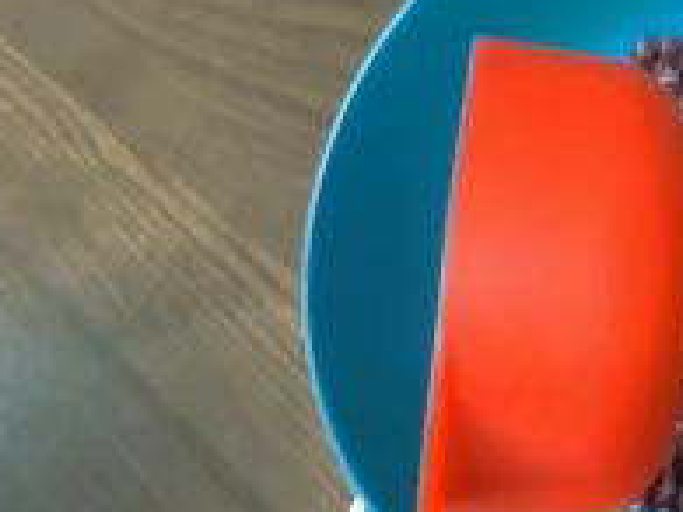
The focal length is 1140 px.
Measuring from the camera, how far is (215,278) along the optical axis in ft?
1.459

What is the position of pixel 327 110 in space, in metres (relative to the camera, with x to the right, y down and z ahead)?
(-0.004, -0.053, 0.423)

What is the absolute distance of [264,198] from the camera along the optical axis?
43.5 cm

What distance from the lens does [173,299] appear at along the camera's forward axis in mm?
458

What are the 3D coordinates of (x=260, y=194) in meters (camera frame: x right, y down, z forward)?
(-0.029, -0.023, 0.437)

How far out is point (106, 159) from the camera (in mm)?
496

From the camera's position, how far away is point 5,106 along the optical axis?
54.7 centimetres

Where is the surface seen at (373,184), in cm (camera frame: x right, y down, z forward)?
(0.9, -1.8, 28.8)

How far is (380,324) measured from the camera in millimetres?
288

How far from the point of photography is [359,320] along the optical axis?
0.285 metres

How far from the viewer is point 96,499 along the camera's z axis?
46.9 cm

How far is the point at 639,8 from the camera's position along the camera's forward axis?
0.924 ft
